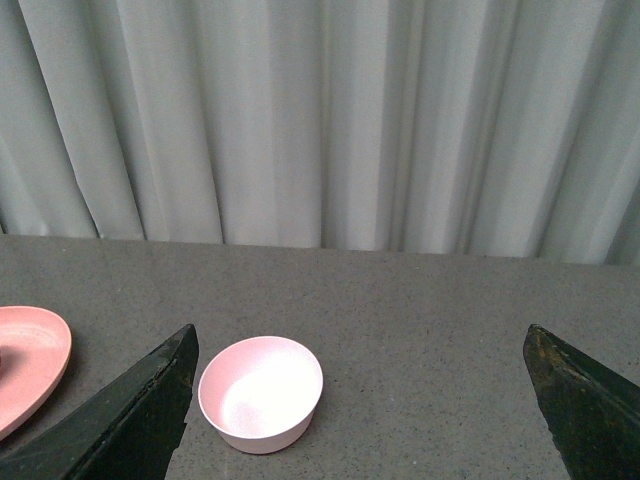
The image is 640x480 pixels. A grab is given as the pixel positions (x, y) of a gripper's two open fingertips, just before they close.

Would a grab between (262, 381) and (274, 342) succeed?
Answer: Yes

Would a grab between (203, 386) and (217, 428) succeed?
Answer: No

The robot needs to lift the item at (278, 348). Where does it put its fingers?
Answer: [[286, 392], [342, 393]]

